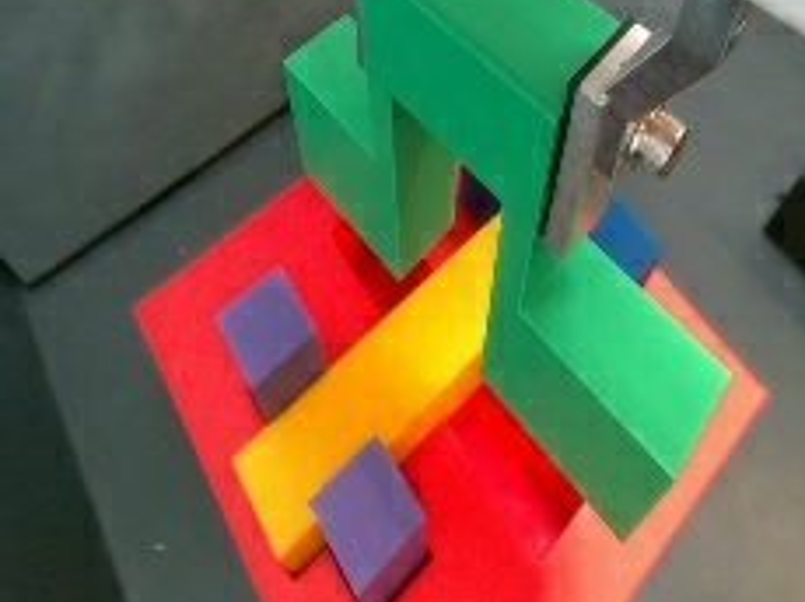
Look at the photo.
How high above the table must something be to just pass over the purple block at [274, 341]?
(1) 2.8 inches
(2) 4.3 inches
2
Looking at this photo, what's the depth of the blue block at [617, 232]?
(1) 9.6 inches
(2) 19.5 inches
1
